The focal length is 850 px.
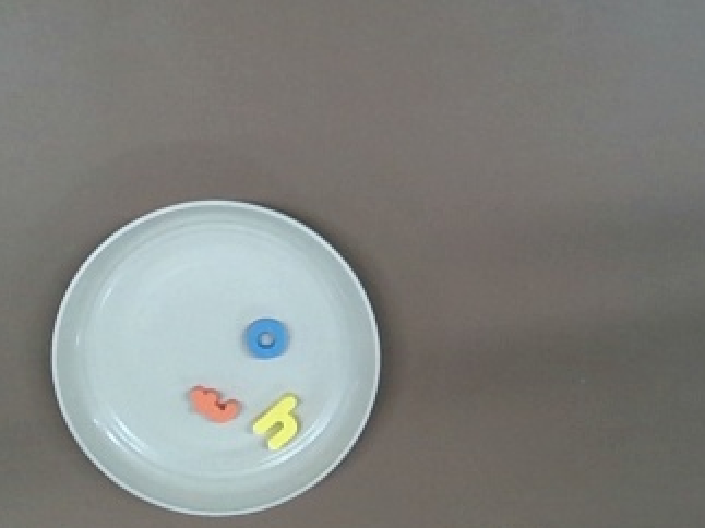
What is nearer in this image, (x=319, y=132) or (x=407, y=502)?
(x=319, y=132)

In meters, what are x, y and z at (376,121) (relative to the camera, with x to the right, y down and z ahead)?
(0.014, -0.087, 0.517)

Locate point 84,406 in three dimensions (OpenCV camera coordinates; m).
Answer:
(-0.167, 0.089, 0.517)

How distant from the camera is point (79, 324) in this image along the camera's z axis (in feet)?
1.670

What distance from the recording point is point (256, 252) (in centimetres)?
52.0

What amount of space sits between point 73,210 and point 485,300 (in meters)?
0.264

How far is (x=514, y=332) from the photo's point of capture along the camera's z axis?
547 millimetres

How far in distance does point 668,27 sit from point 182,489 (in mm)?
418

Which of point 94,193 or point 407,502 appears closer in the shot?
point 94,193

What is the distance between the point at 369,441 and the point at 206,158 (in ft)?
0.689

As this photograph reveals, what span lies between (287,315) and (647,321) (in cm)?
23.1

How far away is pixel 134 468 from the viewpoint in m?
0.531

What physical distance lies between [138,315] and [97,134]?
114 mm

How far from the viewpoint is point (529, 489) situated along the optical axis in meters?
0.566

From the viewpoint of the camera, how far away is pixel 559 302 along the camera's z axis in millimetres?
546

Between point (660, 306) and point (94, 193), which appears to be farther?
point (660, 306)

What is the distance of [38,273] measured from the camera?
517 mm

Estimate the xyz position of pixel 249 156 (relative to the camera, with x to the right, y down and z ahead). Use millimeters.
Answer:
(-63, -66, 514)

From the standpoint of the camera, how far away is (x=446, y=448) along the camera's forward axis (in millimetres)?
557

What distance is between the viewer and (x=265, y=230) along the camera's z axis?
0.513 metres

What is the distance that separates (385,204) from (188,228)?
0.122m
